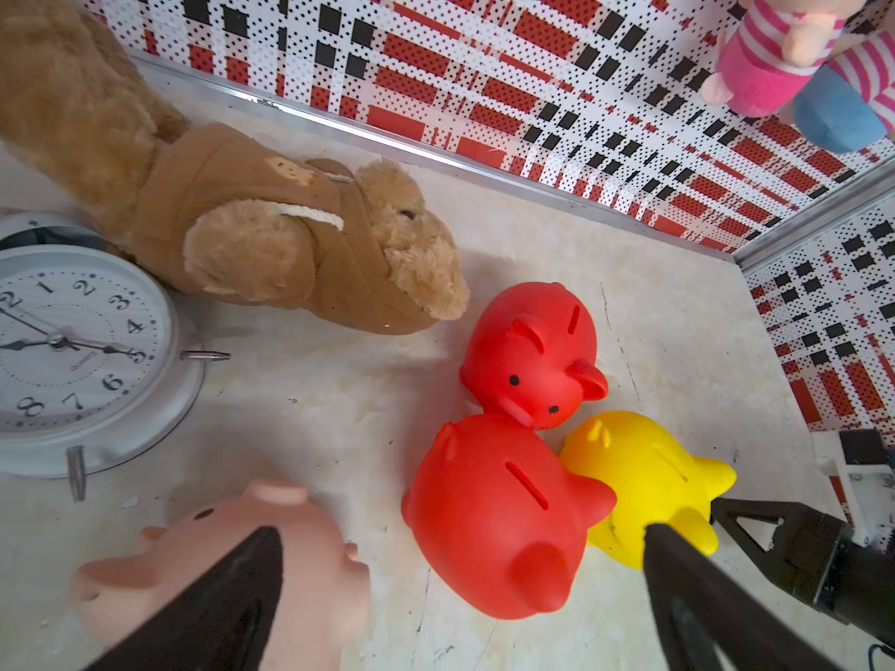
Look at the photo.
Q: My hand camera: how far up or down to the pale pink piggy bank @ column 125, row 588 from my aim?
A: 0.057 metres down
Q: What is the Euclidean distance from the gripper fingertips to the brown teddy bear?
A: 0.151 metres
Q: side-to-side offset of the white alarm clock from fingertips
A: 0.207 metres left
Q: For alignment with the pig @ column 531, row 373, is a left correction of the hand required? Yes or no?
A: no
Q: Would moving the gripper 0.04 metres in its pointing direction leave it still before the pale pink piggy bank @ column 125, row 588? Yes or no?
A: no
Q: Quick one: depth of the yellow piggy bank @ column 620, row 448?
A: 0.289 metres
Q: does the gripper need to shift left to line up with the yellow piggy bank @ column 620, row 448
Yes or no?
A: no
